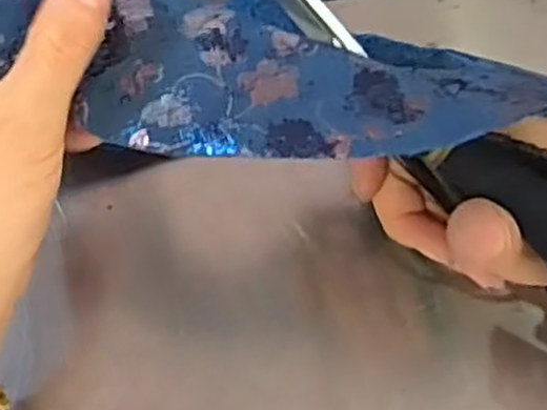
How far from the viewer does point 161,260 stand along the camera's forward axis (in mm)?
480

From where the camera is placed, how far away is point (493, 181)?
23.7 cm

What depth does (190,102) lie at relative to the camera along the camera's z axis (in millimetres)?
229

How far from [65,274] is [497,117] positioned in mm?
327

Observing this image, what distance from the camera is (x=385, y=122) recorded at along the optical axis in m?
0.222

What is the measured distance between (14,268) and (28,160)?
33 millimetres

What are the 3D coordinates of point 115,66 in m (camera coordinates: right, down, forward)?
(-0.048, -0.042, 0.233)

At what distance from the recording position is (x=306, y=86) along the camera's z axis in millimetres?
229

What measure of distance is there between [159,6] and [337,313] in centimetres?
22.1

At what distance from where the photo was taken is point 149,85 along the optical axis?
232 millimetres

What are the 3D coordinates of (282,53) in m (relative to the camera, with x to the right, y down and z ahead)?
(0.003, -0.045, 0.232)

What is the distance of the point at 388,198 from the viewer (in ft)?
0.972

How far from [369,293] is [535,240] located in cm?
16.1

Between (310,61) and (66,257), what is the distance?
0.962ft

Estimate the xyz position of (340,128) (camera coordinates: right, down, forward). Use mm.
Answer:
(18, -22, 221)

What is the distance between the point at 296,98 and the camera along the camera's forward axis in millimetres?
227

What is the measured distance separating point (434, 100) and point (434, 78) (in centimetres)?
1.4

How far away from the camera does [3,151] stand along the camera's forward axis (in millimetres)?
215
